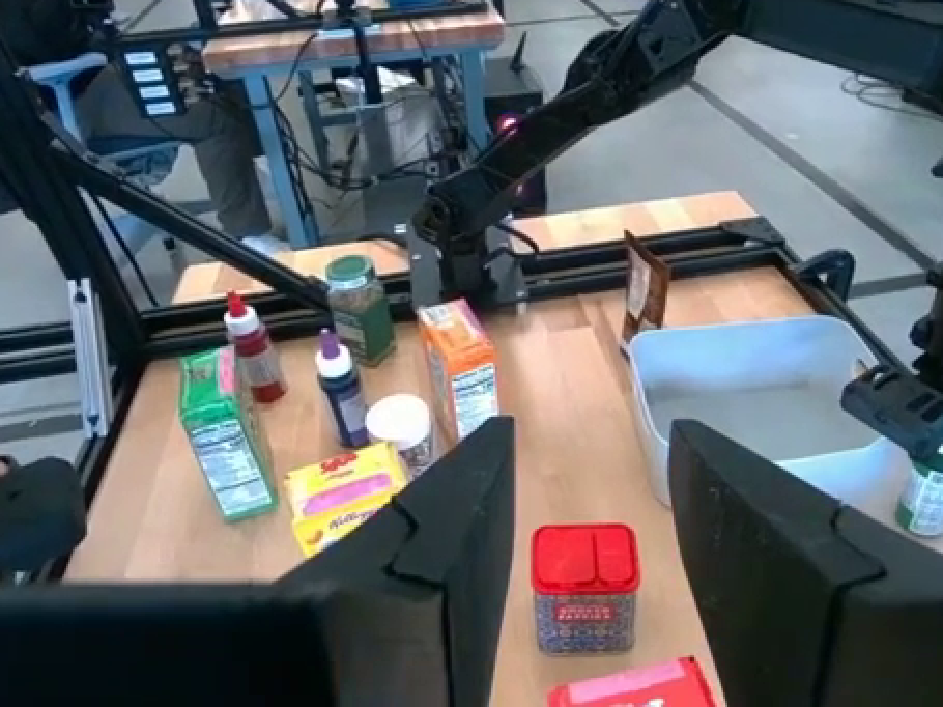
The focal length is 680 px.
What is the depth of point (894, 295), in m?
2.16
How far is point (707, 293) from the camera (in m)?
0.76
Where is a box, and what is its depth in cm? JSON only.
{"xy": [218, 417], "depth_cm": 47.9}
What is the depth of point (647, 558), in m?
0.50
